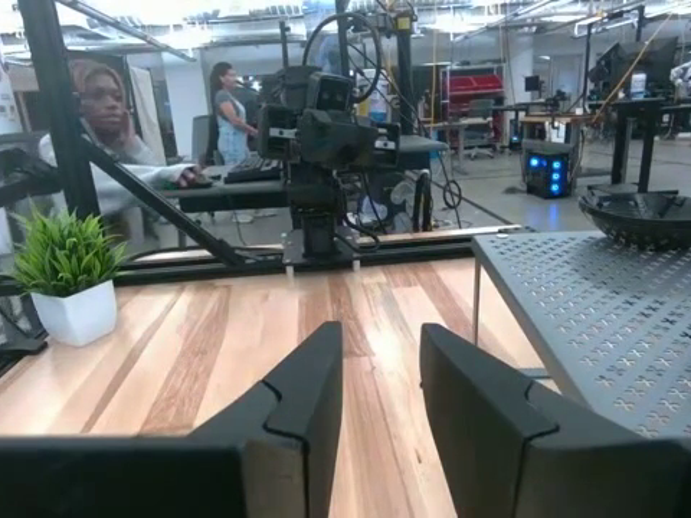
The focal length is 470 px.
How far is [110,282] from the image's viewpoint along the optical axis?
565 millimetres

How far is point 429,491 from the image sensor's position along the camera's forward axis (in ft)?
1.03

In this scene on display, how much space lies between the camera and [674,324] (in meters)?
0.24

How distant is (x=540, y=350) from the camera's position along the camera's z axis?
22.9 cm

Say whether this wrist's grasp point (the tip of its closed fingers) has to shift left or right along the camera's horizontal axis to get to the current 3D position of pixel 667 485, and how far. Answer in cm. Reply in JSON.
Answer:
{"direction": "right", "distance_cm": 1.7}

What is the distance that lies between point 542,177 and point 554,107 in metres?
0.68

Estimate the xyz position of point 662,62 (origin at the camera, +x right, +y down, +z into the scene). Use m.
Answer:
(2.947, -1.826, 4.362)

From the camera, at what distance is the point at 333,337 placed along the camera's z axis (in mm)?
96

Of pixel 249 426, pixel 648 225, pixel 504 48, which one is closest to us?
pixel 249 426

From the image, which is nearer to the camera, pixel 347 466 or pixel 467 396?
pixel 467 396

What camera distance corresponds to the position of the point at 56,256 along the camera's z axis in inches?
20.02

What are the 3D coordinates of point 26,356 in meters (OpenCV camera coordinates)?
(-0.371, 0.113, 0.534)

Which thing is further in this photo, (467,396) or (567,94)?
(567,94)

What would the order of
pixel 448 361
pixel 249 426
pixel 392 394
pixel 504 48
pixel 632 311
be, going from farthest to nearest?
1. pixel 504 48
2. pixel 392 394
3. pixel 632 311
4. pixel 448 361
5. pixel 249 426

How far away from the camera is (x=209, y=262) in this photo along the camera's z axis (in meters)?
0.80

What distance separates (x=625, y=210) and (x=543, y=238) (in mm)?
63

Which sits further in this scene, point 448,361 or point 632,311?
point 632,311

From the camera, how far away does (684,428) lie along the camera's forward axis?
0.16m

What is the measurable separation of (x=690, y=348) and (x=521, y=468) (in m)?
0.21

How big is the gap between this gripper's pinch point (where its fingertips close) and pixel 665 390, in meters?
0.14

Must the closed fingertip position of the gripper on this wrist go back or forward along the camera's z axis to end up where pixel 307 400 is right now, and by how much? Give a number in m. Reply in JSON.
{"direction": "back", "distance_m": 0.041}

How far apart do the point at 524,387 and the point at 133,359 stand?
522 millimetres

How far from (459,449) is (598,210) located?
1.062 ft

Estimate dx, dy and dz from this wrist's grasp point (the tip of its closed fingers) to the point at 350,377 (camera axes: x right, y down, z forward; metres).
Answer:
(-0.004, 0.096, 0.346)

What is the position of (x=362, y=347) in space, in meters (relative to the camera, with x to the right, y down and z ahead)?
(0.018, 0.097, 0.515)

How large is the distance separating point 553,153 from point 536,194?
44.9 cm

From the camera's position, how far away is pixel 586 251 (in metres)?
0.35
